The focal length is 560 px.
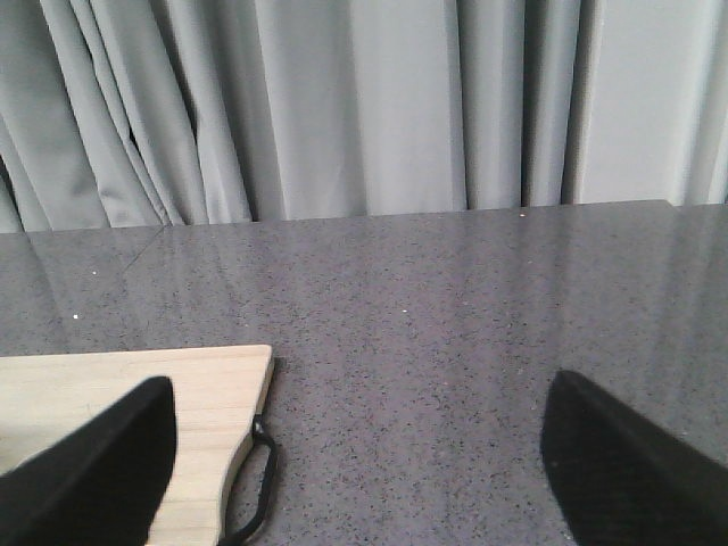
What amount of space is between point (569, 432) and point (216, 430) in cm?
33.1

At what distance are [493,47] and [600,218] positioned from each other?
24.7 cm

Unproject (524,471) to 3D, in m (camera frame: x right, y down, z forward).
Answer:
(0.101, 0.135, 0.360)

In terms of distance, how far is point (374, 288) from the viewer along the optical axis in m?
0.587

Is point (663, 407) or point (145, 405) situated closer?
point (145, 405)

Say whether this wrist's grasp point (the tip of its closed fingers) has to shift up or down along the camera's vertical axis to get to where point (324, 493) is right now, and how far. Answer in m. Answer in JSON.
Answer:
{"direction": "down", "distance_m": 0.116}

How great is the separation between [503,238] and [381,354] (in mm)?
263

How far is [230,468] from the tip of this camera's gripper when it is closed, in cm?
28.0

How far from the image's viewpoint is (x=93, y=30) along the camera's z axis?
654 mm

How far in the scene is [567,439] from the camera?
0.344 ft

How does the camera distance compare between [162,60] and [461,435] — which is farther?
[162,60]

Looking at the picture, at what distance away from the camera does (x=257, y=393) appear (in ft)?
1.384

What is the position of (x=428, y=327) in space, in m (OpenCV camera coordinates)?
(0.055, 0.061, 0.514)

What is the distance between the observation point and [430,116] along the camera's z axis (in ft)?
2.282

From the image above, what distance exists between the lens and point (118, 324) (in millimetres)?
555

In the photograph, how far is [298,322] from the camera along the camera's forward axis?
1.761ft

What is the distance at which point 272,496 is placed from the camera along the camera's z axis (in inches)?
14.10

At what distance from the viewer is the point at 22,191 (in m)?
0.765

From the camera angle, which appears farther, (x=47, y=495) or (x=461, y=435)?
(x=461, y=435)

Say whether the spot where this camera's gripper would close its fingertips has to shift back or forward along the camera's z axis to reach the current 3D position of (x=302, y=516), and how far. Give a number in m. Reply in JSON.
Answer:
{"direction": "forward", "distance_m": 0.226}

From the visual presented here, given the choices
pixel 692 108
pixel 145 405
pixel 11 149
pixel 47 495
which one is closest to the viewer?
pixel 47 495

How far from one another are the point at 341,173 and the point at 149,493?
2.173 feet

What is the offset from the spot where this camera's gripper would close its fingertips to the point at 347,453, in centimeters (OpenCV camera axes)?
(-1.5, 10.1, 26.8)

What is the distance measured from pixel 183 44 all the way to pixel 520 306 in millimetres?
490

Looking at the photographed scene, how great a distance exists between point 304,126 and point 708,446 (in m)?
0.536

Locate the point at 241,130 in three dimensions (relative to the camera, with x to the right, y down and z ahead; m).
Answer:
(-0.164, -0.170, 0.724)

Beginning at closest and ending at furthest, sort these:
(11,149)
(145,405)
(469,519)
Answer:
(145,405), (469,519), (11,149)
